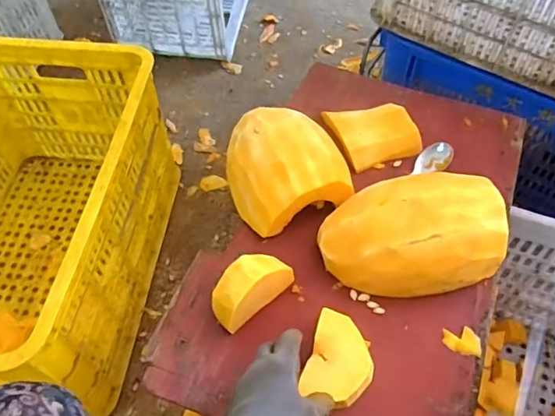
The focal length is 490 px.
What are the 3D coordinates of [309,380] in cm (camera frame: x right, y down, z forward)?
(3.2, 16.9, 47.8)

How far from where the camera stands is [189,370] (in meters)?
0.509

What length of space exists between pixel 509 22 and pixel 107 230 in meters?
0.630

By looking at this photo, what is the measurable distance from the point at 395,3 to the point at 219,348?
581 mm

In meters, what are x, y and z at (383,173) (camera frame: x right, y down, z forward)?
(0.146, -0.047, 0.668)

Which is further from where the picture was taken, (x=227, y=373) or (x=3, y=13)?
(x=3, y=13)

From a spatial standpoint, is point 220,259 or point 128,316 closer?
point 220,259

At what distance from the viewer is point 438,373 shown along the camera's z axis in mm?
497

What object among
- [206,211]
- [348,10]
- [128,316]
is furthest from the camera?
[348,10]

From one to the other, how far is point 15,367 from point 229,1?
1.054 meters

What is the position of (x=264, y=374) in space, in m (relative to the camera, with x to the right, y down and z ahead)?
(-0.011, 0.142, 0.418)

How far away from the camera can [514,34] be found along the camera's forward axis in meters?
0.694

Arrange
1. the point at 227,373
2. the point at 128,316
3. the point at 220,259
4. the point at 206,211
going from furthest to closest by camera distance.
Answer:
the point at 206,211, the point at 128,316, the point at 220,259, the point at 227,373

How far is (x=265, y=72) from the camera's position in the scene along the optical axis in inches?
45.83

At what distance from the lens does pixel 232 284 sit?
20.19 inches

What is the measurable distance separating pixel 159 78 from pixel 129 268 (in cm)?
53.0

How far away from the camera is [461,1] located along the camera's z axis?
27.76 inches

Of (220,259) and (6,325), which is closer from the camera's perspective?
(220,259)

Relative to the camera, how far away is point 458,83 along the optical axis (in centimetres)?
81.7

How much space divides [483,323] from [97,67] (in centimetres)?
67.8

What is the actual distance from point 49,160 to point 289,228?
607 mm

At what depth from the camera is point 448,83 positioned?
0.825 metres

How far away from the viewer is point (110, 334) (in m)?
0.717
